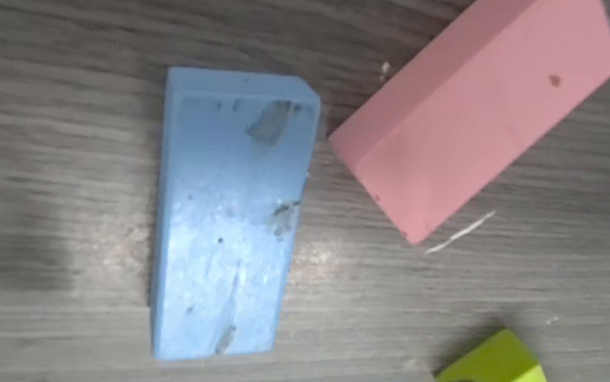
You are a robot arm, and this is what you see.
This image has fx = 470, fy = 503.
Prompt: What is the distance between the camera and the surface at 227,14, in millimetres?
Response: The range from the camera to the surface at 227,14 is 89 millimetres.

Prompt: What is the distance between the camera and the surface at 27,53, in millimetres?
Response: The range from the camera to the surface at 27,53 is 79 millimetres.

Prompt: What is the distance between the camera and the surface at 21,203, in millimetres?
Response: The range from the camera to the surface at 21,203 is 91 millimetres.

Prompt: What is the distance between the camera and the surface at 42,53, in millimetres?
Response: The range from the camera to the surface at 42,53 is 80 millimetres.

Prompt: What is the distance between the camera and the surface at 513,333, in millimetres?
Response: The range from the camera to the surface at 513,333 is 172 millimetres.

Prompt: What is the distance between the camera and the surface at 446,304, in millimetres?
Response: The range from the camera to the surface at 446,304 is 154 millimetres.

